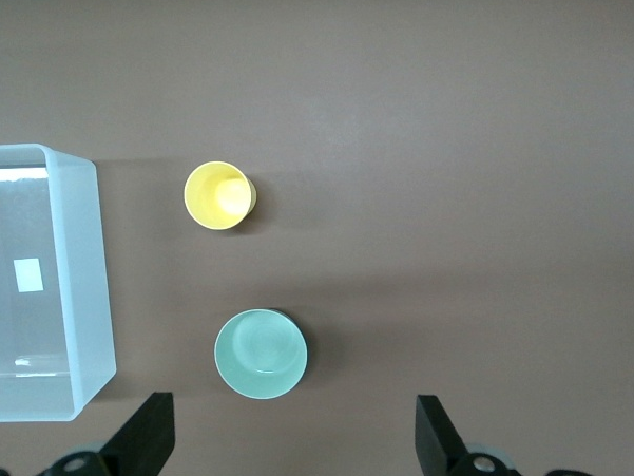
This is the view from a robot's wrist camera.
Is distance camera to the bowl located at (257, 354) smaller than 40 centimeters?
no
The cup located at (217, 194) is how far from the camera? (Unit: centimetres)
about 53.4 centimeters
Under 23 centimeters from the camera, point (580, 249)?
no
quick q: point (284, 332) under 98 centimeters from the cam?
yes
What's the depth of point (580, 288) in this frame? (Unit: centimetres)
about 53.8 centimeters
What's the range from the camera to point (22, 40)? (Unit: centimetres)
about 53.6 centimeters
What's the camera depth reading for point (323, 44)? (Unit: centimetres)
about 51.4 centimeters
Need depth of point (416, 316) from the camera. (Unit: centimetres)
about 55.4 centimeters
